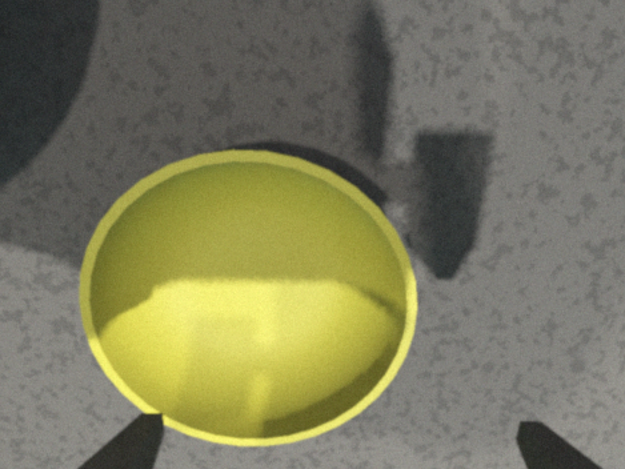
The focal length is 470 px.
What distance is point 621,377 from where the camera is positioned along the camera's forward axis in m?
0.19

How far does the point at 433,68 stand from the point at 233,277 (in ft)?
0.31

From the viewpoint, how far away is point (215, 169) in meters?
0.14

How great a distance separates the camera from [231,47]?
142mm

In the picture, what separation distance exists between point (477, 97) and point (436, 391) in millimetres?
114

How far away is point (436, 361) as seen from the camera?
18.3 centimetres

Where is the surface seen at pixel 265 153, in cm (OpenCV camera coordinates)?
(-1.2, -2.2, 12.6)

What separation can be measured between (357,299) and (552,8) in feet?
0.35

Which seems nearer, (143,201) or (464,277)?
(143,201)

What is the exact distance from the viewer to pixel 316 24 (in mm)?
140

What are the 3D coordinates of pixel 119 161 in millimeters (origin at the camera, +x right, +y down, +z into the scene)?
(-63, -24, 153)

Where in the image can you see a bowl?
(248, 297)

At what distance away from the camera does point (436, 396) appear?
189 mm

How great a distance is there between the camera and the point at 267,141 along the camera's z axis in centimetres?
15.2

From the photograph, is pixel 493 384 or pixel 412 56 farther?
pixel 493 384

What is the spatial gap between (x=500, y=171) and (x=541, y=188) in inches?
0.64

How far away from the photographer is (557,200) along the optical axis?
0.529 feet
